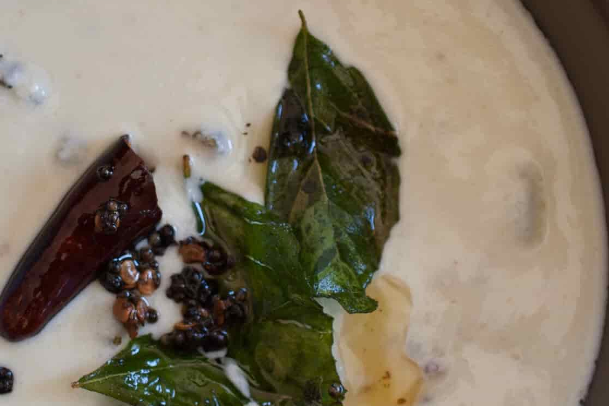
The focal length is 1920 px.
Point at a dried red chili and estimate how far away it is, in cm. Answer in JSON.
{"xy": [79, 239], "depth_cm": 29.1}
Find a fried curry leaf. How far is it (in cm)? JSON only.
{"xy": [332, 173], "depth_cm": 29.9}
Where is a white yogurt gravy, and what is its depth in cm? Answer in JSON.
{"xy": [168, 62], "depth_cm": 30.0}
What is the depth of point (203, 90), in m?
0.300
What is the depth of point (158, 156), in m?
0.298
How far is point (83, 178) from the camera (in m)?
0.295
